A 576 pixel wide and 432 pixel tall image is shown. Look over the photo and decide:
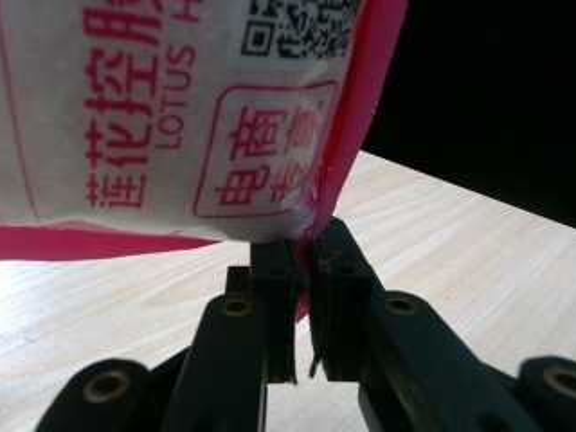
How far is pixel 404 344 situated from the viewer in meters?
0.062

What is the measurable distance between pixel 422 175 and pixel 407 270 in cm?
14.7

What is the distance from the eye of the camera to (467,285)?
22.4 centimetres

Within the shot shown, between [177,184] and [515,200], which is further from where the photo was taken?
[515,200]

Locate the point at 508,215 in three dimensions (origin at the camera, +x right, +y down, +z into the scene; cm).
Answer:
(16.2, -0.1, 29.7)

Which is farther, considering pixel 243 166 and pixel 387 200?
pixel 387 200

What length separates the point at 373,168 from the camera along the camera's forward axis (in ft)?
1.189

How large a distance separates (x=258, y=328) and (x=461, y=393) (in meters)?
0.031

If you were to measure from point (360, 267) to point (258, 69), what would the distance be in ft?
0.143

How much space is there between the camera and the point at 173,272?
0.717 ft

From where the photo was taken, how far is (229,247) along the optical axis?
244 mm

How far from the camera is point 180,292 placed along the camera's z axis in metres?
0.204

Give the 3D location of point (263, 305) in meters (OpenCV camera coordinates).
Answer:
(-0.005, 0.016, 0.072)

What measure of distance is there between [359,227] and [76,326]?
181 mm

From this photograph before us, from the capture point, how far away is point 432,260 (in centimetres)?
24.4

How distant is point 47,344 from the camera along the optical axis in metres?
0.168

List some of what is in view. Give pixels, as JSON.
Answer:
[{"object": "white-and-pink packet", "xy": [153, 117]}]

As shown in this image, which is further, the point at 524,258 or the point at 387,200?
the point at 387,200
